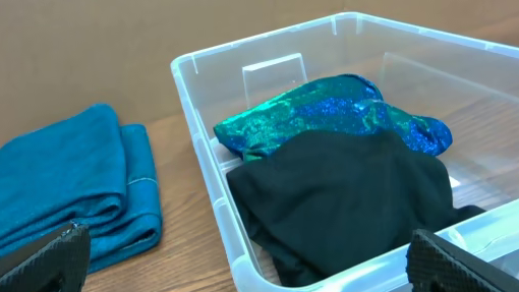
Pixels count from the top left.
<question>Does the container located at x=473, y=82 lie left or right of the jaws?
A) left
B) right</question>
<answer>B</answer>
<question>How far am I from the sparkly cloth located at x=338, y=103, measured at the fingertips?
A) 130.7 cm
B) 66.3 cm
C) 257.8 cm
D) 33.6 cm</question>
<answer>D</answer>
<question>which way to nudge the arm for the dark garment located at x=335, y=198, left or right
A) left
B) right</question>
<answer>B</answer>
<question>What lateral offset do the fingertips have to make up to be aligned with the blue towel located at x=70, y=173?
A) right by 20.9 cm
B) left by 20.9 cm</question>
<answer>B</answer>
<question>Would the hand remain short of the container following a 18 cm forward move along its axis?
A) No
B) Yes</question>
<answer>B</answer>
